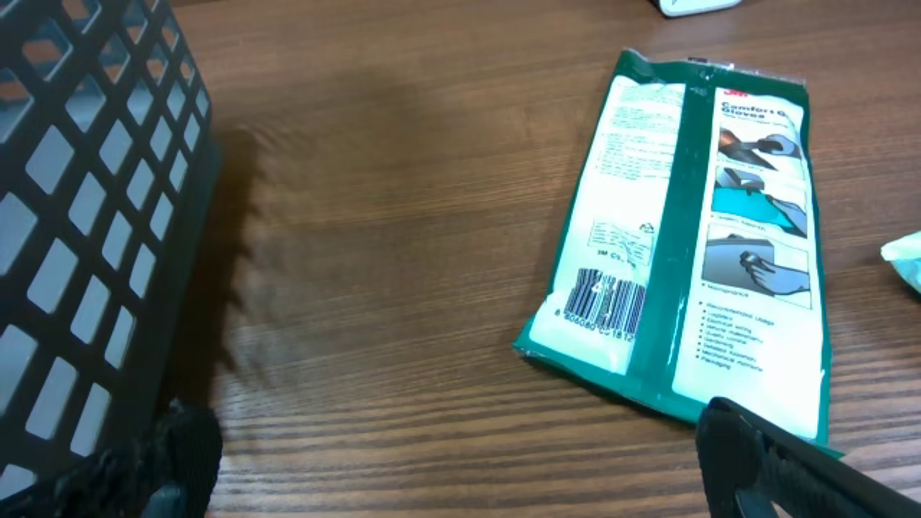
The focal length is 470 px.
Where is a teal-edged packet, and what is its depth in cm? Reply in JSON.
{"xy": [679, 318], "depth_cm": 22.8}
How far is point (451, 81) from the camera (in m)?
0.394
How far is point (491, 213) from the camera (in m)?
0.299
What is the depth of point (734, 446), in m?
0.081
